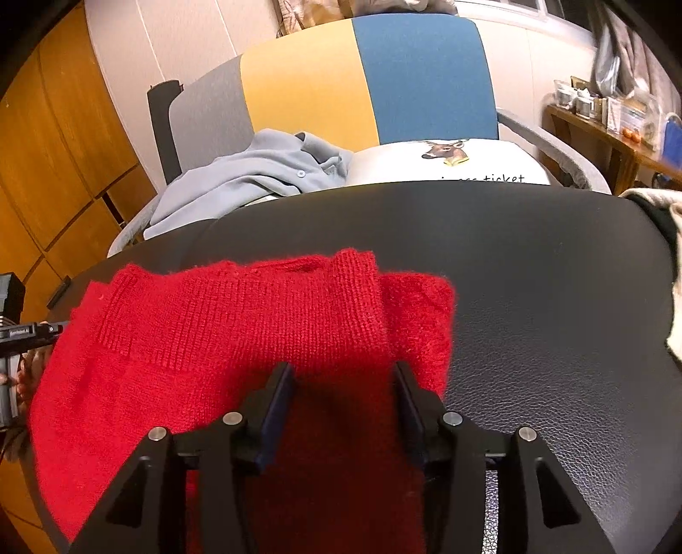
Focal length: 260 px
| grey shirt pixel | (256, 179) |
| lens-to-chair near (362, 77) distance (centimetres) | 55 |
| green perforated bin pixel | not in this picture |
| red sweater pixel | (239, 341) |
